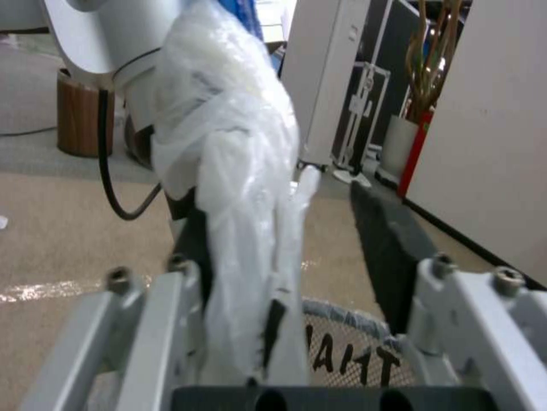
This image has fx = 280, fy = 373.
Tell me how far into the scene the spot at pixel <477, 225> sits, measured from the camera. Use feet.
5.9
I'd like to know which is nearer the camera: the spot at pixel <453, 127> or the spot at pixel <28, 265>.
spot at pixel <28, 265>
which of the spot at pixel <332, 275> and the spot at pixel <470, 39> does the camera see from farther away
spot at pixel <470, 39>
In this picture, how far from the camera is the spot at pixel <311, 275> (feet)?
3.4
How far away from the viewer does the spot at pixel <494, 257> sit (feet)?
5.7
